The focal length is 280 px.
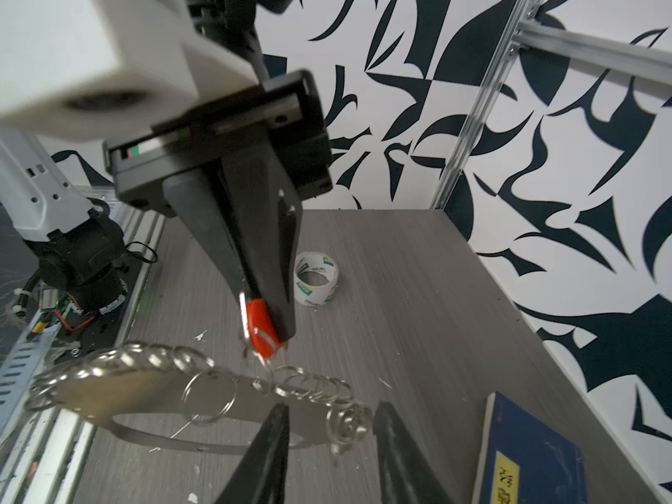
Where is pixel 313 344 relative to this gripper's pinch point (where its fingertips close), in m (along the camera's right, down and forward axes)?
(-0.036, 0.089, 0.361)

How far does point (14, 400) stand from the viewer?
334 mm

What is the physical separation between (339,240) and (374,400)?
1.107 ft

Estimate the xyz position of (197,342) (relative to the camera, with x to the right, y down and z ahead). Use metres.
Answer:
(-0.211, 0.129, 0.427)

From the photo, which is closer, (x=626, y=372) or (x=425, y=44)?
(x=626, y=372)

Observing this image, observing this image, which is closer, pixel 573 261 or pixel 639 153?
pixel 639 153

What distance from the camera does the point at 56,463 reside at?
30.4 centimetres

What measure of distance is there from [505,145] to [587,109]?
165 mm

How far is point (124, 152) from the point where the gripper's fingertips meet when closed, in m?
0.14

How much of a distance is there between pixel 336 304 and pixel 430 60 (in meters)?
0.54

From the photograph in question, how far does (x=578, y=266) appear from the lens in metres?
0.51

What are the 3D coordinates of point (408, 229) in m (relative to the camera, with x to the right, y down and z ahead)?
(0.186, -0.052, 0.726)

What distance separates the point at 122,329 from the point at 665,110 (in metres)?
0.83

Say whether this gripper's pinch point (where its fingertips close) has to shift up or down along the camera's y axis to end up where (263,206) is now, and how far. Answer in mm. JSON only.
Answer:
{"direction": "up", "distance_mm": 69}

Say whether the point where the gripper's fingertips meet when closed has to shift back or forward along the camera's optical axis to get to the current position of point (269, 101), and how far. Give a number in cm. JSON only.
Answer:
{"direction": "forward", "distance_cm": 3.2}

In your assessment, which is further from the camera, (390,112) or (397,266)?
(390,112)

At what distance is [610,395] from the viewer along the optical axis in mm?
459

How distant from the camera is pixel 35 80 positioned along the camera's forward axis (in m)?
0.05

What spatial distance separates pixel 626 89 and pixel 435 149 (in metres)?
0.37

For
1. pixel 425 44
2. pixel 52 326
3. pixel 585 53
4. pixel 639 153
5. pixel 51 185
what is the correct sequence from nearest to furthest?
1. pixel 51 185
2. pixel 52 326
3. pixel 639 153
4. pixel 585 53
5. pixel 425 44

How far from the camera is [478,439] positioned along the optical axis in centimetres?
39.3

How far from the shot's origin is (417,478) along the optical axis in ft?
0.20

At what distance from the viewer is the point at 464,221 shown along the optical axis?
773mm

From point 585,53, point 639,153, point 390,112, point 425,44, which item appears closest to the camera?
point 639,153

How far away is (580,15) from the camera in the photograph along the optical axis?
49.5cm

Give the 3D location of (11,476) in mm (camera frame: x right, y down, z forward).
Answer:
(-341, 221, 290)

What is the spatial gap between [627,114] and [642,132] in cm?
3.6
